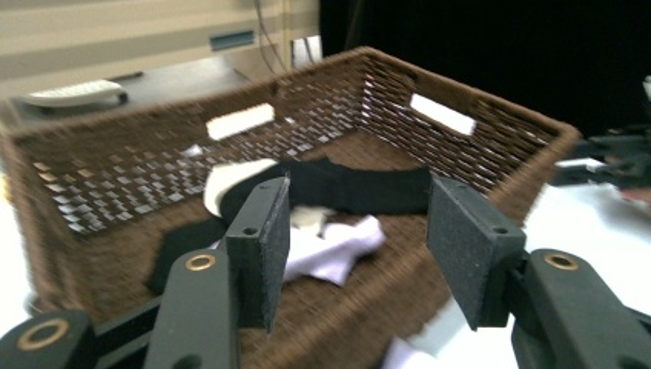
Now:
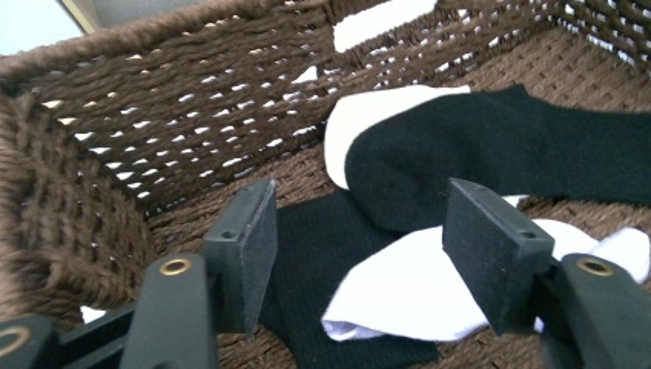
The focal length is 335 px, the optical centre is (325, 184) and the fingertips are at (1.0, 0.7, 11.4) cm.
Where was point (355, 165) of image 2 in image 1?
[226, 203]
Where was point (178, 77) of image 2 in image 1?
[111, 145]
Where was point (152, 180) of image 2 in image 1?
[84, 214]
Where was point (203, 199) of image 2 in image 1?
[120, 232]
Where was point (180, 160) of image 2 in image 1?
[105, 201]
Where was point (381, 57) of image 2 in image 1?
[240, 142]
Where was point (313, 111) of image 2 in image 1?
[197, 171]
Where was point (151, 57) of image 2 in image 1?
[97, 134]
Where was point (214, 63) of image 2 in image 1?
[132, 138]
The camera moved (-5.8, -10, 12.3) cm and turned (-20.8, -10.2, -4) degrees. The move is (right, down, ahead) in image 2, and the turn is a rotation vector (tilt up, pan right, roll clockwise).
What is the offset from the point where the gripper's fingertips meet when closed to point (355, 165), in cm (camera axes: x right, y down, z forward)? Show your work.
Same point in image 1: (226, 203)
Lens distortion: small
Without the rotation = (226, 203) rotated by (20.8, 10.2, 4) degrees = (289, 74)
Parallax in y = 74 − 165 = -91 px
Pixels from centre = 74 − 184 = -110 px
Depth = (focal length × move down − pixels from centre × move ahead) ÷ parallax = (335 × (-10) − (-110) × 12.3) ÷ (-91) = (-3350 − (-1353)) ÷ (-91) = -1997 ÷ (-91) = 21.9 cm
Right of the camera = (x − centre x) × depth ÷ focal length = (355 − 325) × 21.9 ÷ 335 = 2.0 cm
Down from the camera = (y − centre y) × depth ÷ focal length = (165 − 184) × 21.9 ÷ 335 = -1.2 cm
Offset = (right, down, depth) − fingertips = (2.0, -1.2, 21.9) − (1.0, 0.7, 11.4) = (1.0, -1.9, 10.5) cm
Between the fingers? no
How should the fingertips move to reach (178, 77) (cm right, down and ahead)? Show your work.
Same point in image 1: (111, 145)
Lens distortion: small
Without the rotation = (111, 145) rotated by (20.8, 10.2, 4) degrees = (175, 7)
Parallax in y = 7 − 77 = -70 px
Pixels from centre = 7 − 184 = -177 px
Depth = (focal length × move down − pixels from centre × move ahead) ÷ parallax = (335 × (-10) − (-177) × 12.3) ÷ (-70) = (-3350 − (-2177.1)) ÷ (-70) = -1172.9 ÷ (-70) = 16.8 cm
Right of the camera = (x − centre x) × depth ÷ focal length = (178 − 325) × 16.8 ÷ 335 = -7.4 cm
Down from the camera = (y − centre y) × depth ÷ focal length = (77 − 184) × 16.8 ÷ 335 = -5.4 cm
Offset = (right, down, depth) − fingertips = (-7.4, -5.4, 16.8) − (1.0, 0.7, 11.4) = (-8.4, -6.1, 5.4) cm
Between the fingers? no
